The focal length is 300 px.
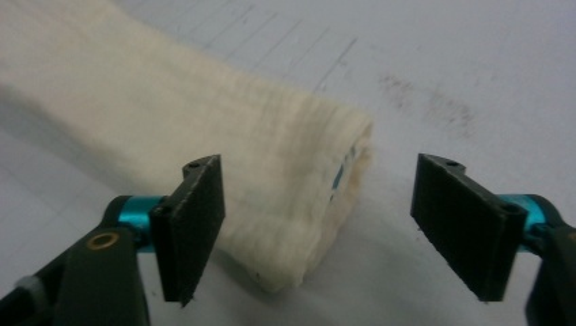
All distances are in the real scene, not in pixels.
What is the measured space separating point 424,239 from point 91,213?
135mm

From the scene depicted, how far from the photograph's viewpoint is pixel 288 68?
6.55 inches

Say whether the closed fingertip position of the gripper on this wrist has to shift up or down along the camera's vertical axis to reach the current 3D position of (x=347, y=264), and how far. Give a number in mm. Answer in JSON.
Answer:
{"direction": "down", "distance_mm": 31}

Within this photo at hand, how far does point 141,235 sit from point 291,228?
0.126 ft

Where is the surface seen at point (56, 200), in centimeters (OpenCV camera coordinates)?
(-10.2, 1.7, 12.9)

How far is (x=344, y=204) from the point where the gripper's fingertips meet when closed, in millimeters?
17

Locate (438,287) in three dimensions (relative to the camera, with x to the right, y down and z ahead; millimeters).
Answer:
(52, 43, 101)

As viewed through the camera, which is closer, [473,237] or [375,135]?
[473,237]

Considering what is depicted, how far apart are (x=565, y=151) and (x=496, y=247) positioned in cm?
10.3

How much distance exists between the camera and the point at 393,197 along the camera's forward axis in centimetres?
12.0

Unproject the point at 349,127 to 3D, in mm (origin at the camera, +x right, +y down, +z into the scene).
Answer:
(21, -12, 98)

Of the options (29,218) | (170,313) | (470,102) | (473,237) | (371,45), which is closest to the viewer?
(473,237)

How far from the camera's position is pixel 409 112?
0.473 ft

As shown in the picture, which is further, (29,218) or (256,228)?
(29,218)

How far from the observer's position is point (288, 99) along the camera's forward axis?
4.85 inches

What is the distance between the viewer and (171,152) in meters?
0.113

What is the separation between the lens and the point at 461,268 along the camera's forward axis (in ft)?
0.240

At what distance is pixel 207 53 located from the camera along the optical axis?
6.99 inches

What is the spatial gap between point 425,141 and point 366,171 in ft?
0.108

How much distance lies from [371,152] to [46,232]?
0.464ft

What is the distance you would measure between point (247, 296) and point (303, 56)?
0.428ft

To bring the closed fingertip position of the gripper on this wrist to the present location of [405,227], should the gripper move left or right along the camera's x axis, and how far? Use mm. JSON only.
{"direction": "right", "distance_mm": 36}

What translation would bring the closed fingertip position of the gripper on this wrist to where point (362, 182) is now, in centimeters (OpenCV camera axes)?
(2.2, 0.2, 1.1)

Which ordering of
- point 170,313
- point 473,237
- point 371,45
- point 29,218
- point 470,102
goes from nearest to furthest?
point 473,237
point 170,313
point 29,218
point 470,102
point 371,45

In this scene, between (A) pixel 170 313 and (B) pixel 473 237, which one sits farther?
(A) pixel 170 313

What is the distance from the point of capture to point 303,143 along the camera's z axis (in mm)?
102

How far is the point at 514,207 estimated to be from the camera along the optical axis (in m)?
0.062
